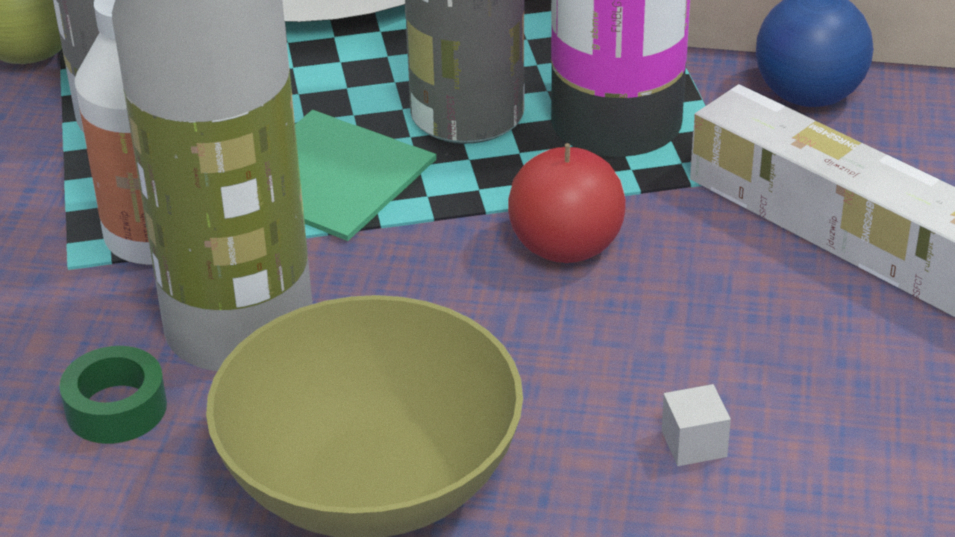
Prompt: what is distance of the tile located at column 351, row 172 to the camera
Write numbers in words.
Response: one thousand forty-seven millimetres

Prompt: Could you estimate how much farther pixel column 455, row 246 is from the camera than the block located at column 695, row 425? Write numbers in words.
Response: one hundred forty-four millimetres

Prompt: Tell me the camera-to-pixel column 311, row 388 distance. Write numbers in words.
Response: eight hundred ninety-four millimetres

